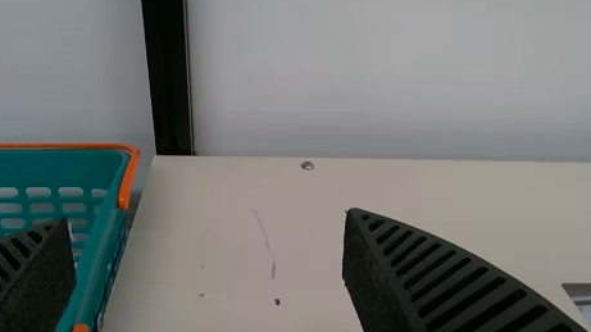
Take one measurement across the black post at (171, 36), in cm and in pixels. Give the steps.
Physical span ≈ 4.2 cm
Endpoints: (145, 38), (187, 36)
Apparent span = √((187 - 145)² + (38 - 36)²) = 42 px
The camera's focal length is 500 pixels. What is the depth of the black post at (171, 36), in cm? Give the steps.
Distance = focal length × physical span / apparent span = 500 × 4.2 / 42 = 50.0 cm
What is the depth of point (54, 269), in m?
0.120
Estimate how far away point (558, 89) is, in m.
0.562
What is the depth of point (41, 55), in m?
0.541
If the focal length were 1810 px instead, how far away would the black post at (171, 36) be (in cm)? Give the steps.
Distance = focal length × physical span / apparent span = 1810 × 4.2 / 42 = 181.0 cm
